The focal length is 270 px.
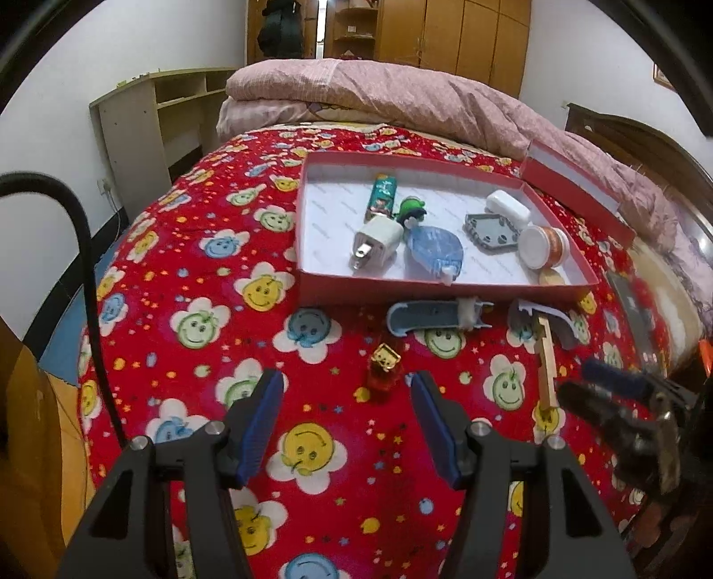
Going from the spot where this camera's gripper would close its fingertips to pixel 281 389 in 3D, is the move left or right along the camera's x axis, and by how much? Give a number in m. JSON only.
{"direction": "left", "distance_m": 0.028}

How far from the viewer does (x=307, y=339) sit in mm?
163

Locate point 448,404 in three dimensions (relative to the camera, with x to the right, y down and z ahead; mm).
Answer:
(37, 36, 89)

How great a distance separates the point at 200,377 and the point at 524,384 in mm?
208

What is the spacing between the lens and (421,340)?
167 millimetres

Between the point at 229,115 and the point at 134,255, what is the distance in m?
0.665

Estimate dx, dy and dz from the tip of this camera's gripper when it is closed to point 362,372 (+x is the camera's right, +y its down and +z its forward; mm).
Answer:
(10, 4, 24)

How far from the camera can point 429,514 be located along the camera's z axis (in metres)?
0.107

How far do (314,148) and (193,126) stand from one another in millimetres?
1810

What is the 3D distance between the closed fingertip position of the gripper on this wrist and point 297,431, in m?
0.041

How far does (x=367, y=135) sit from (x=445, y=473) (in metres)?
0.527

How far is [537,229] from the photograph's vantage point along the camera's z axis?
0.197m

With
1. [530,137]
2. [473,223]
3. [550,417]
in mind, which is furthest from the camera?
[530,137]

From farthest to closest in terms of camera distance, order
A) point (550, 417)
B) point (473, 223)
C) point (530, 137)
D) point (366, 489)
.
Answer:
point (530, 137) > point (473, 223) > point (550, 417) > point (366, 489)

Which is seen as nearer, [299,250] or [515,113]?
[299,250]

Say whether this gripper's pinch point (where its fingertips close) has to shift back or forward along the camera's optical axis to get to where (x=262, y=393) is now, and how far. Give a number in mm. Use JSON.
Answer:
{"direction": "back", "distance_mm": 34}

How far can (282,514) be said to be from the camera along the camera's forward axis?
4.09 inches

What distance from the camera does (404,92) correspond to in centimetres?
58.1

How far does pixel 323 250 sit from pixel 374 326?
73 millimetres

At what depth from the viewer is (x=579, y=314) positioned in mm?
197

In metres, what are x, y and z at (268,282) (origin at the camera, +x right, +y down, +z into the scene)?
(-0.053, -0.016, 0.184)

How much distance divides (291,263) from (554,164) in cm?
63.3

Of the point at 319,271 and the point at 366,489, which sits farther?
the point at 319,271

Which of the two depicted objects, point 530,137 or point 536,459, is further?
point 530,137

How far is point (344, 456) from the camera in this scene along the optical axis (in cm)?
12.6

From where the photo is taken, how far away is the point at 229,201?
0.784ft

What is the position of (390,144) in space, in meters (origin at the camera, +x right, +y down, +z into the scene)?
(0.081, -0.291, 0.429)
